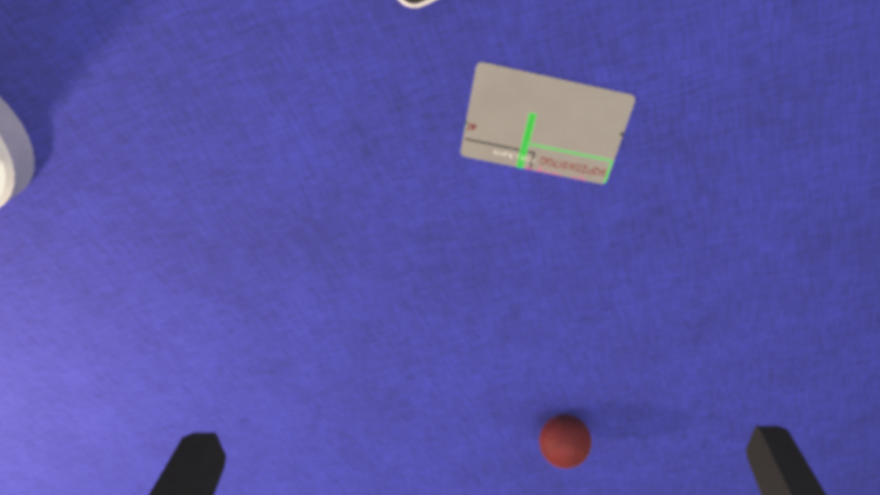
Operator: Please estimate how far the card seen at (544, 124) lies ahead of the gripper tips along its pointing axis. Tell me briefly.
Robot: Estimated 0.232 meters.
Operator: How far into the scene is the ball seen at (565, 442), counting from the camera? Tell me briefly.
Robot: About 0.434 meters from the camera.
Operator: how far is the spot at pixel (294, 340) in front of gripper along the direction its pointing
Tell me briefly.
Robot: 0.237 meters or so.
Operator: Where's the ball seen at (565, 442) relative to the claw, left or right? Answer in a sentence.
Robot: I'm going with right.
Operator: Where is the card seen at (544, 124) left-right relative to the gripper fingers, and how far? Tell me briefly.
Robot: 0.031 meters right or so.
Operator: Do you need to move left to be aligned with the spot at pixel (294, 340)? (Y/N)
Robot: Y
